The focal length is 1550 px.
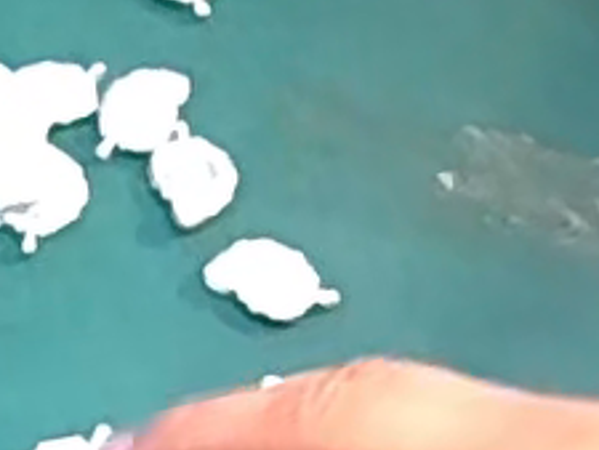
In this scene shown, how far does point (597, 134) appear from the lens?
0.391 m

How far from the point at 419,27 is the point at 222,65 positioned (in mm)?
54

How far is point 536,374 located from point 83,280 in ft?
0.338

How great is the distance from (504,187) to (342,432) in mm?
137

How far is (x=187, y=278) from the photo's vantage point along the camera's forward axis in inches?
13.76

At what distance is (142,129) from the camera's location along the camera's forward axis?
368mm

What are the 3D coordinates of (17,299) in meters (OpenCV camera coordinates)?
(-0.063, 0.017, 0.342)

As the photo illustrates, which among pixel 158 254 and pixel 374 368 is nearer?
pixel 374 368

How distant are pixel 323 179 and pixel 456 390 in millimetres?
109

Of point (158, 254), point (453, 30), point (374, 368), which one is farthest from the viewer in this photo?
point (453, 30)

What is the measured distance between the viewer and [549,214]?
0.376m

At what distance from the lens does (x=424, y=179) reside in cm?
37.5

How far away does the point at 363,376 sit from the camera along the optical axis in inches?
10.86

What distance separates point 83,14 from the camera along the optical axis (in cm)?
38.7

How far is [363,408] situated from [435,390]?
0.015 meters

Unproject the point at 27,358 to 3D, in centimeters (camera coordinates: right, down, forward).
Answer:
(-5.9, 2.9, 33.5)

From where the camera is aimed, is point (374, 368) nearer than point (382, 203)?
Yes

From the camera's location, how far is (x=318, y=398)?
268 mm

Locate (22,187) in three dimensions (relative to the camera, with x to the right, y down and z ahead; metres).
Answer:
(-0.063, -0.008, 0.351)

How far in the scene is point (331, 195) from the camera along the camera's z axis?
1.206 ft

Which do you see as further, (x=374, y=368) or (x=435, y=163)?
(x=435, y=163)

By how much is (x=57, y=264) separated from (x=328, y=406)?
10.4cm

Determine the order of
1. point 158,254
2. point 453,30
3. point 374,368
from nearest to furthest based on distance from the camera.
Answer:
point 374,368 < point 158,254 < point 453,30
